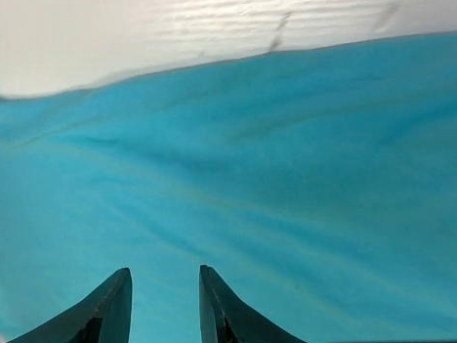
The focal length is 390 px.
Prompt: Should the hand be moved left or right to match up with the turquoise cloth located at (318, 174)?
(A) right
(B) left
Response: (A) right

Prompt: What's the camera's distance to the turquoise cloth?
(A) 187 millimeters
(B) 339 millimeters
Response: (A) 187 millimeters

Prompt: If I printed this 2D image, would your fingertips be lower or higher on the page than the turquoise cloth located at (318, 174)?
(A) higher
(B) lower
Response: (B) lower

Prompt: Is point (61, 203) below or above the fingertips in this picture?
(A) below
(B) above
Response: (B) above

